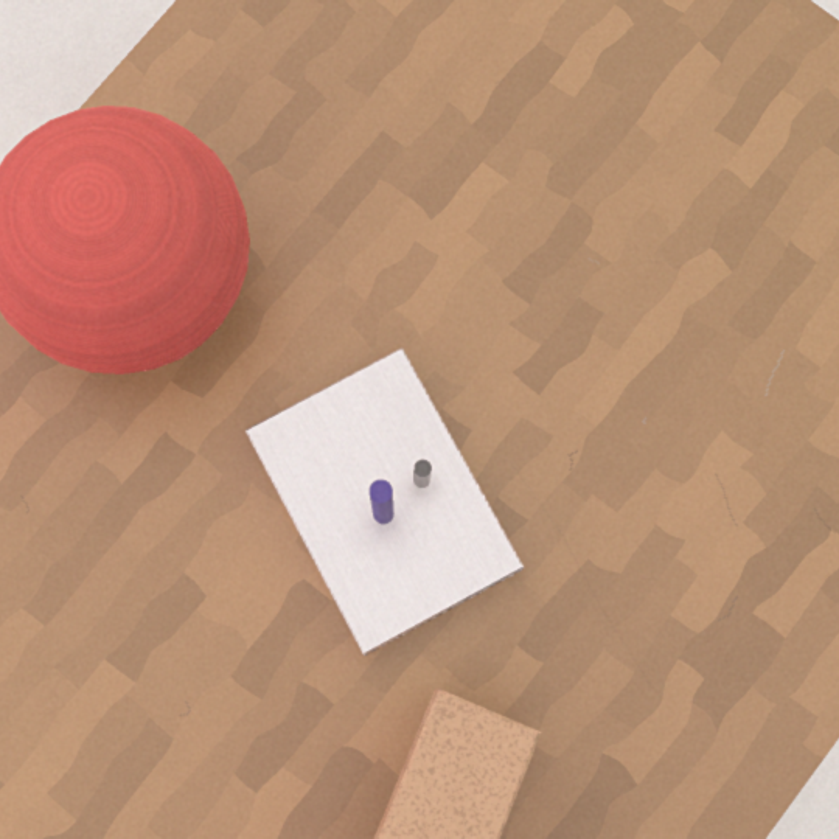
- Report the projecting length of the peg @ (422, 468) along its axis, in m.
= 0.020
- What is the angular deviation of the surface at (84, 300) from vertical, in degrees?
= 49
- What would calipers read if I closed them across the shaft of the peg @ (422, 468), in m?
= 0.004
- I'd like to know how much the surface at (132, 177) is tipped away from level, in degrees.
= 22
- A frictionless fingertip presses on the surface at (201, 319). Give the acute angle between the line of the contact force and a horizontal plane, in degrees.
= 13
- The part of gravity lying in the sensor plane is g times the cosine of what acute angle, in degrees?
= 79
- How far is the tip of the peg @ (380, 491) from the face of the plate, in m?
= 0.043
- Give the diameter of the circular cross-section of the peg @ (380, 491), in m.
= 0.006
